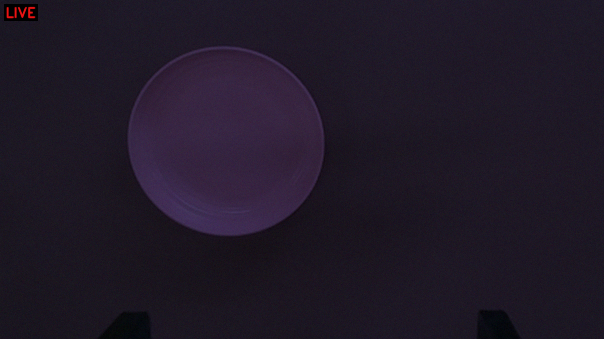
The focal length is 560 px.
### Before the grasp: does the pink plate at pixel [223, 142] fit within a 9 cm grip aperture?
no

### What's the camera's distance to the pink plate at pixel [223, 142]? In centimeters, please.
58.6

